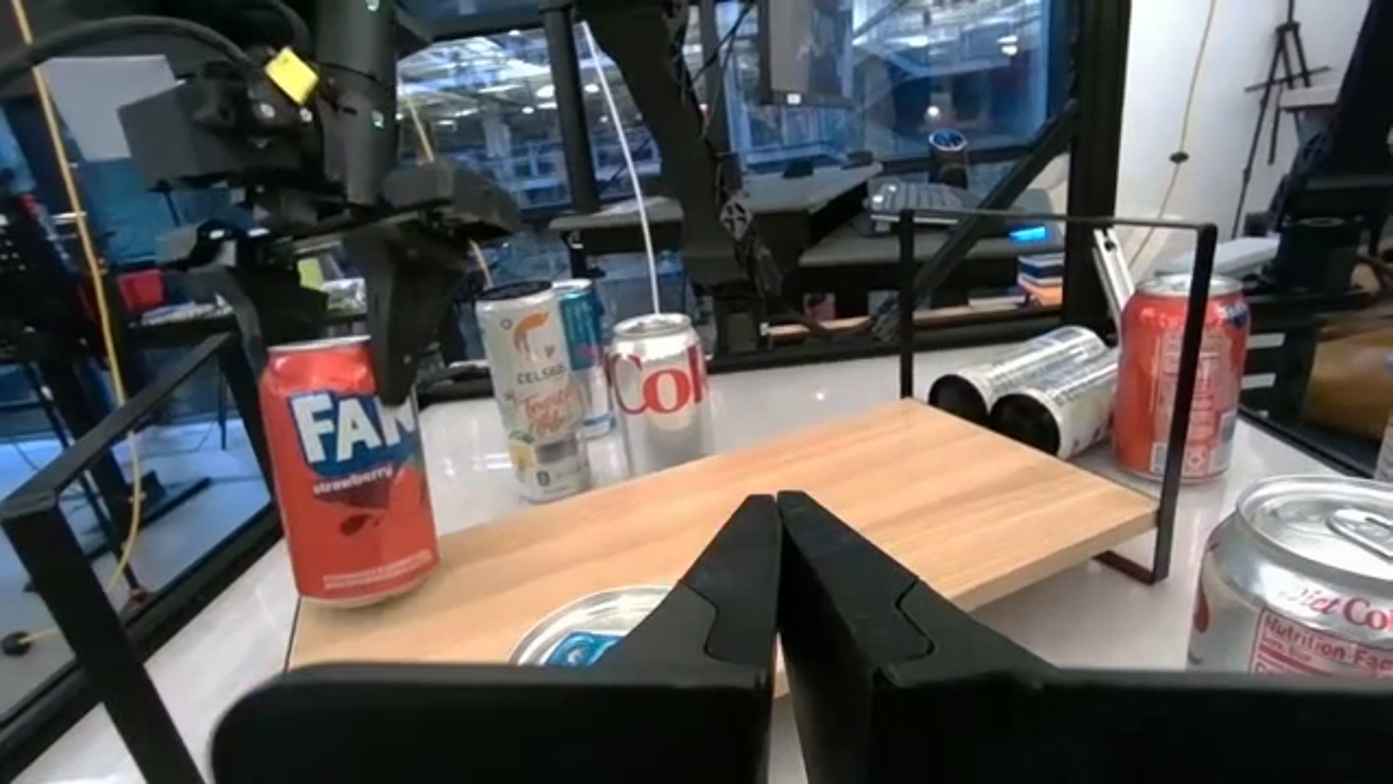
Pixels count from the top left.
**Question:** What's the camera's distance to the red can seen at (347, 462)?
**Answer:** It's roughly 12in from the lens.

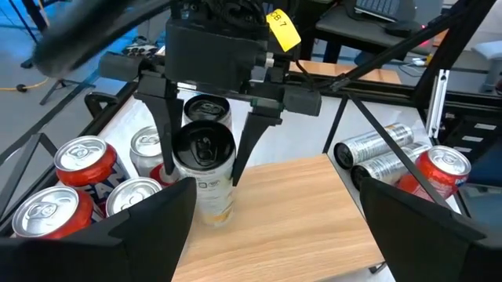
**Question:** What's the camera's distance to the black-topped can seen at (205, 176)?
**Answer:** It's roughly 9in from the lens.

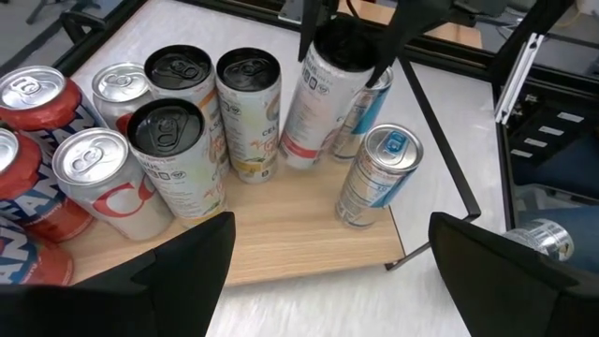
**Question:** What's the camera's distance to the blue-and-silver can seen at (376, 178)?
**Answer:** It's roughly 11in from the lens.

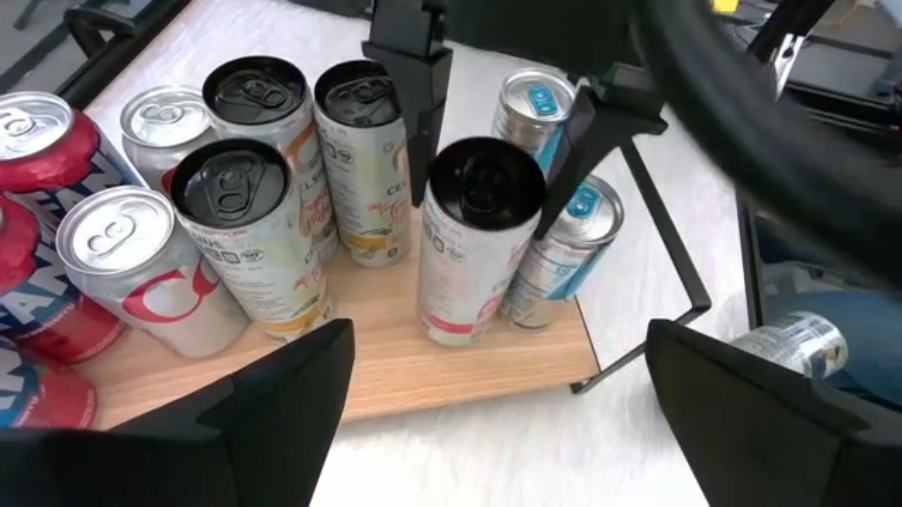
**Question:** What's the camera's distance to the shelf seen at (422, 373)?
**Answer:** It's roughly 13in from the lens.

